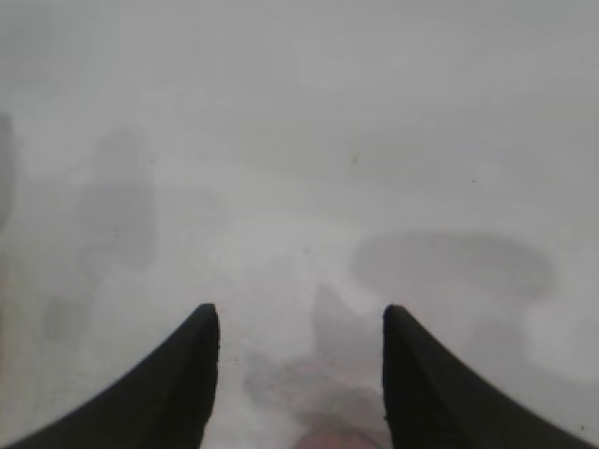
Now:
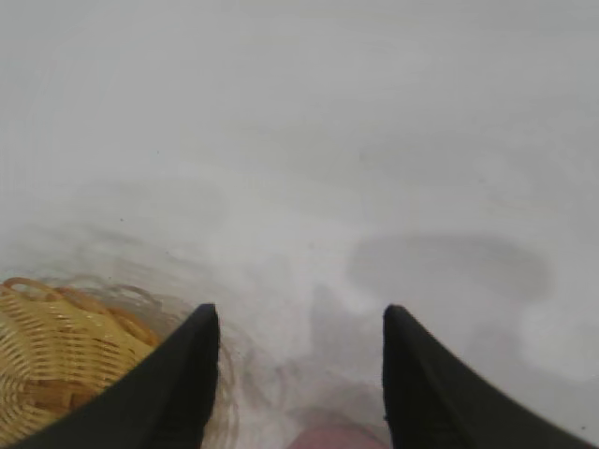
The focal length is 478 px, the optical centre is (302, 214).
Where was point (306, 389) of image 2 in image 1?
[305, 394]
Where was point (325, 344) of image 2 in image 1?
[323, 348]
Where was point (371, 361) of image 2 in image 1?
[369, 365]
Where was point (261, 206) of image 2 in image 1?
[260, 209]
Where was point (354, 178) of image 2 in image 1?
[352, 180]
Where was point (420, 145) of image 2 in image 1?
[418, 147]
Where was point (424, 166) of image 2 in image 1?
[422, 169]
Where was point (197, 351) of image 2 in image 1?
on the gripper
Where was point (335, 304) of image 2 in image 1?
[334, 308]
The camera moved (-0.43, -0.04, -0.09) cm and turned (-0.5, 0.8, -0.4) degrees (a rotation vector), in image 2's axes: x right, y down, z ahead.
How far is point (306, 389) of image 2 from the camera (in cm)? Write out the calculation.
Match in image 1: (305, 394)
Lens distortion: small
With the camera's turn undone = (305, 394) rotated by (0.5, -0.8, 0.4) degrees = (297, 389)
Shift in x = 297 - 306 = -9 px, too small to triangulate
Depth by eye ≈ 22.3 cm
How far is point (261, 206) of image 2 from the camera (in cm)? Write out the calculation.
Match in image 1: (260, 209)
Lens distortion: small
With the camera's turn undone = (260, 209) rotated by (0.5, -0.8, 0.4) degrees = (253, 205)
Shift in x = 253 - 261 = -8 px, too small to triangulate
Depth by eye ≈ 25.0 cm
